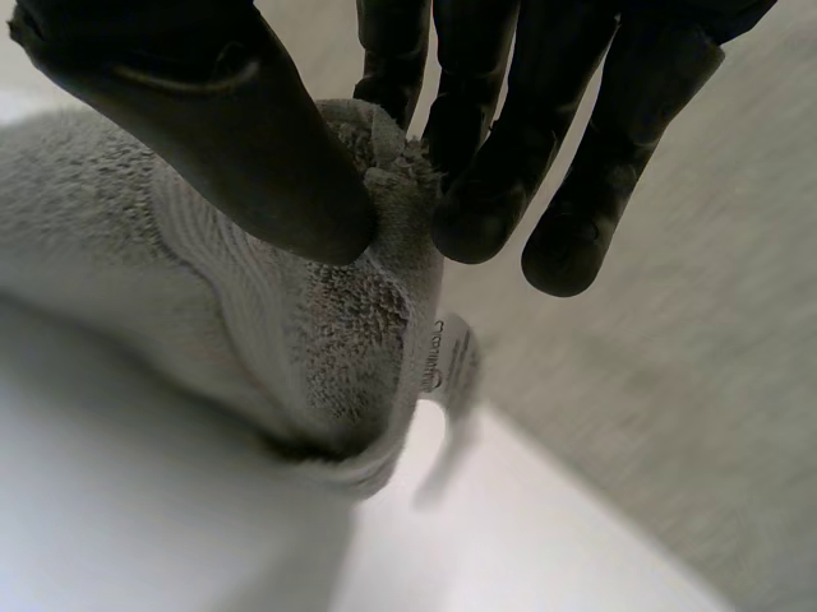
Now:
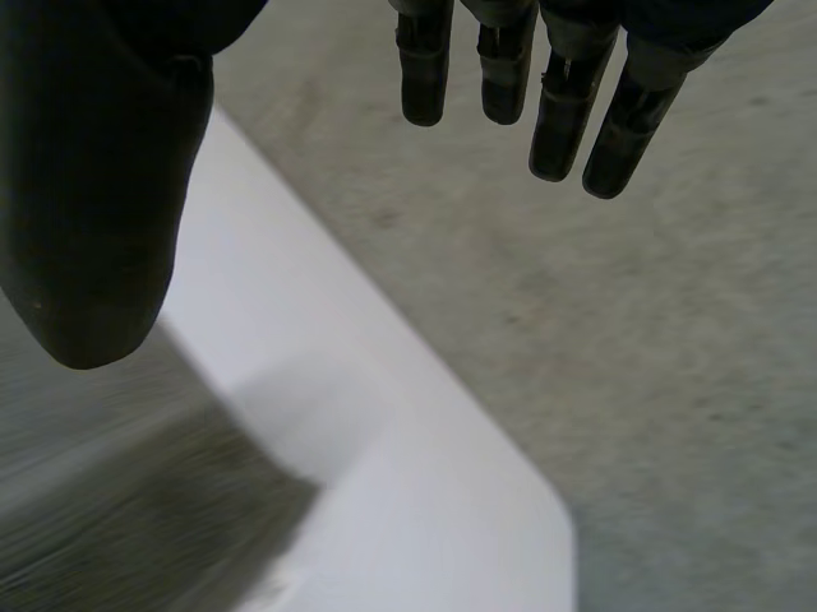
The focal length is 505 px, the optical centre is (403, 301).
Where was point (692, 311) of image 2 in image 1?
out of view
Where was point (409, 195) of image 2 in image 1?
[509, 316]
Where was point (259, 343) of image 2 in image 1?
[415, 468]
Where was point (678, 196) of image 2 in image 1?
[767, 274]
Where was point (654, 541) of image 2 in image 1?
out of view
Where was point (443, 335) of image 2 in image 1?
[566, 441]
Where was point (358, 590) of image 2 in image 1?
out of view
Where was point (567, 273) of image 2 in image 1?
[676, 363]
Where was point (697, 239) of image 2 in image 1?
[800, 309]
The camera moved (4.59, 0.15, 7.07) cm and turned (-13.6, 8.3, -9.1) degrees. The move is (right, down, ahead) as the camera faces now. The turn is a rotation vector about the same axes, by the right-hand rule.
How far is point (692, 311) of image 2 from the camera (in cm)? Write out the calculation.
In image 1: out of view, so can't triangulate
Depth by eye ≈ 55.3 cm
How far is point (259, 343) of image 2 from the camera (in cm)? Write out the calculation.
In image 1: (415, 468)
Lens distortion: small
Without the rotation = (415, 468) rotated by (13.6, -8.3, 9.1) degrees = (326, 338)
Disparity in x = 326 - 259 = 67 px
Pixels from centre = 326 - 403 = -77 px
Depth = (focal length * move right - pixels from centre * move ahead) / disparity = (505 * 4.59 - (-77) * 7.07) / 67 = (2317.95 - (-544.39)) / 67 = 2862.34 / 67 = 42.7 cm
